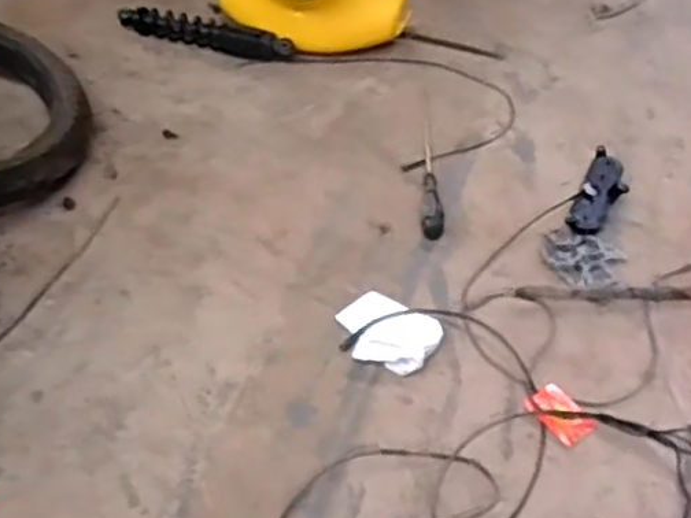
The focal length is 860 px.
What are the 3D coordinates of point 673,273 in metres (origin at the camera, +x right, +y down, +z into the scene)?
(0.404, 0.018, 1.050)

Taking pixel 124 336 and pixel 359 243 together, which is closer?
pixel 124 336

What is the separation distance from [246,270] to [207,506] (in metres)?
0.295

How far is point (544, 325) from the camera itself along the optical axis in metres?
0.990

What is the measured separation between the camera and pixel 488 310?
1002mm

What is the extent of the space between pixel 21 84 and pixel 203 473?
0.674 meters

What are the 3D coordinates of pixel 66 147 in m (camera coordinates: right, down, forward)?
(-0.351, -0.140, 1.103)

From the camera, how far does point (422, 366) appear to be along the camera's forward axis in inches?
37.05

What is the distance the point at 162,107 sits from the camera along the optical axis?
1241 mm

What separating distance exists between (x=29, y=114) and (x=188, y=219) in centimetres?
32.1

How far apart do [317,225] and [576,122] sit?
43.3 centimetres

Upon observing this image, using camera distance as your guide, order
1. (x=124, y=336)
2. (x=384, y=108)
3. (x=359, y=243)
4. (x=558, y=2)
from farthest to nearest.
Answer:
(x=558, y=2), (x=384, y=108), (x=359, y=243), (x=124, y=336)

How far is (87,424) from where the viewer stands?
2.881ft

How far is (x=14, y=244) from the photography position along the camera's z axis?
1056 millimetres

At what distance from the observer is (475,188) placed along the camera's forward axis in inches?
45.11

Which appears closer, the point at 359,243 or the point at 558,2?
the point at 359,243

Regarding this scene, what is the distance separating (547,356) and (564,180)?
311mm

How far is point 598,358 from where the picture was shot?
0.962 m

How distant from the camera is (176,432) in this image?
882 mm

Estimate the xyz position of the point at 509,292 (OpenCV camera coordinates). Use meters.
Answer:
(0.194, 0.040, 1.019)

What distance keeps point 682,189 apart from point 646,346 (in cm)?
28.4

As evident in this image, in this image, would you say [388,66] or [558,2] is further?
[558,2]

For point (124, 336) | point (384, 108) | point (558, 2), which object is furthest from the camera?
point (558, 2)
